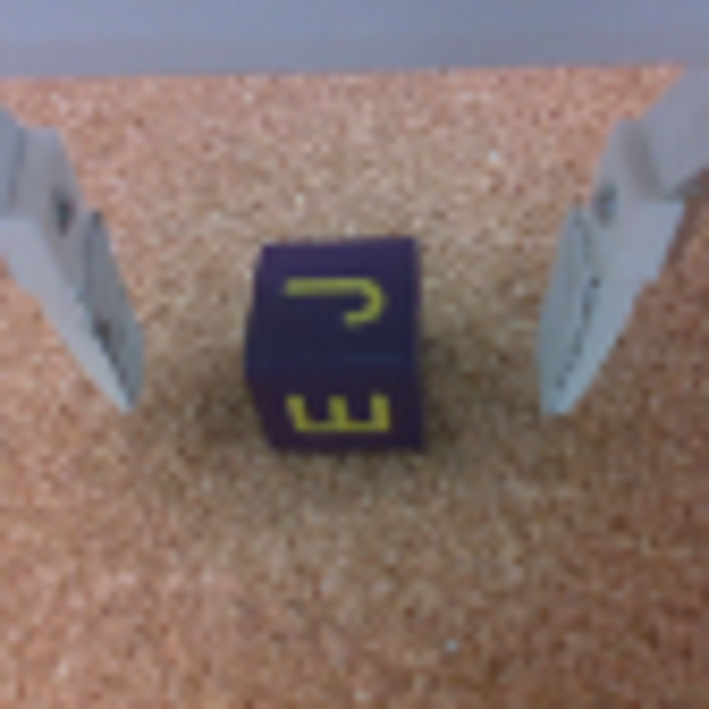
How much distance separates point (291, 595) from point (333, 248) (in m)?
0.074

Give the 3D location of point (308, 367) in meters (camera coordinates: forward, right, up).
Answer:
(0.177, -0.011, -0.002)

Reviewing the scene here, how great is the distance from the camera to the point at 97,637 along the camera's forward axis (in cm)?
18.4

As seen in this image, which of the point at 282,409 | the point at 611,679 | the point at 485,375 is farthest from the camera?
the point at 485,375

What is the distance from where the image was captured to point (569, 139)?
257mm

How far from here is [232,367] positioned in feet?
0.728

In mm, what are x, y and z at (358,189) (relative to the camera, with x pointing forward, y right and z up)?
(254, -1, 48)

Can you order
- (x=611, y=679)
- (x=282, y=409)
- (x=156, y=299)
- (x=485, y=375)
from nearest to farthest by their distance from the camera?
(x=611, y=679) < (x=282, y=409) < (x=485, y=375) < (x=156, y=299)

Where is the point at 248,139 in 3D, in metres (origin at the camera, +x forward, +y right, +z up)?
(0.272, -0.035, 0.066)

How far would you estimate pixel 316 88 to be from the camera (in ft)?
0.929

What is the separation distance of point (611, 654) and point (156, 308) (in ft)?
0.459

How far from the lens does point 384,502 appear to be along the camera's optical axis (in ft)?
0.640

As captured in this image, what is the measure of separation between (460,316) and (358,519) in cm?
6.0

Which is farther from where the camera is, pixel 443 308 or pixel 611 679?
pixel 443 308

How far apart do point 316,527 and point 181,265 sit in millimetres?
90

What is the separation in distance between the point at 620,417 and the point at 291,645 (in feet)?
0.288

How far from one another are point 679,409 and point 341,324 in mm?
80

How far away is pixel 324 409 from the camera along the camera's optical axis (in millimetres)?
188

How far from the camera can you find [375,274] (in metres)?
0.187

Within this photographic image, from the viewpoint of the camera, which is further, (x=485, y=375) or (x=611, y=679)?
(x=485, y=375)

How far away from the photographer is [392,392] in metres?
0.182

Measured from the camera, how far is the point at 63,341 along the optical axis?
23.3cm
